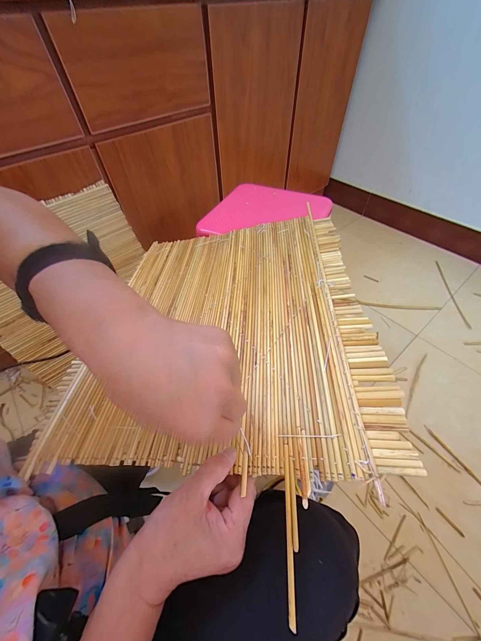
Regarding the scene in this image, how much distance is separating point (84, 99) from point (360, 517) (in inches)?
44.93

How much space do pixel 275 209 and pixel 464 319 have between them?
0.848 metres

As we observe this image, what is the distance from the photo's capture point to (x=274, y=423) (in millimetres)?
247

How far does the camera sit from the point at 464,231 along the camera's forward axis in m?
1.083

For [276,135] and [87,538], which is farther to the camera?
[276,135]

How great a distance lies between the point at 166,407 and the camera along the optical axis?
0.143 m

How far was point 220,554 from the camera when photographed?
182mm

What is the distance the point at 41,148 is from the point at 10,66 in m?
0.126

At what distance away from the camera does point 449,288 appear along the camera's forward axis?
1021 millimetres

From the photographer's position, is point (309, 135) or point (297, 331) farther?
point (309, 135)

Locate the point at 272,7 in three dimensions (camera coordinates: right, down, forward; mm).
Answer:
(89, -865, 696)

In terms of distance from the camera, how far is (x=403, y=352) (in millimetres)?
834

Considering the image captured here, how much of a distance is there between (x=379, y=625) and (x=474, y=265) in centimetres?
129.7

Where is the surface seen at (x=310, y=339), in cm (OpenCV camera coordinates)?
(8.6, 2.4, 30.4)

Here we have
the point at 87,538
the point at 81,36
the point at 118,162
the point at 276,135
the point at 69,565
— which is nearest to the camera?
the point at 69,565

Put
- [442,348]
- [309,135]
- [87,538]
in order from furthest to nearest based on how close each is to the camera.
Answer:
[309,135]
[442,348]
[87,538]

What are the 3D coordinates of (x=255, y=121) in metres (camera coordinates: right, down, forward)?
(0.059, -0.783, 0.983)

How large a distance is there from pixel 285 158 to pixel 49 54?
960mm

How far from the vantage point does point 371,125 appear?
1.268m

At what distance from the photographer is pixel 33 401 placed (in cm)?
76.2

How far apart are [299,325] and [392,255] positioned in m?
1.083

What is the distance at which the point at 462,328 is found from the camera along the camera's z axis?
89.3 cm

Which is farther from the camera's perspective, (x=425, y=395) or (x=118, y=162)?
(x=425, y=395)
